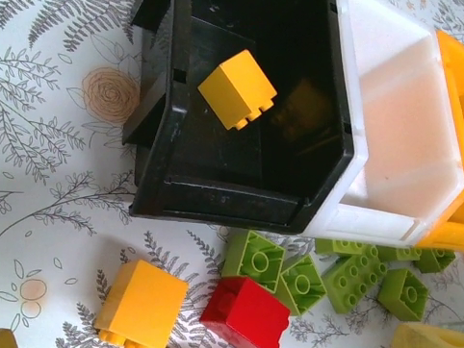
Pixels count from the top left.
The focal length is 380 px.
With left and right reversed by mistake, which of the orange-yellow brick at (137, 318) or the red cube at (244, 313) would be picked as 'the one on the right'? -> the orange-yellow brick
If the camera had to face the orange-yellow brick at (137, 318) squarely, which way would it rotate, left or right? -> left
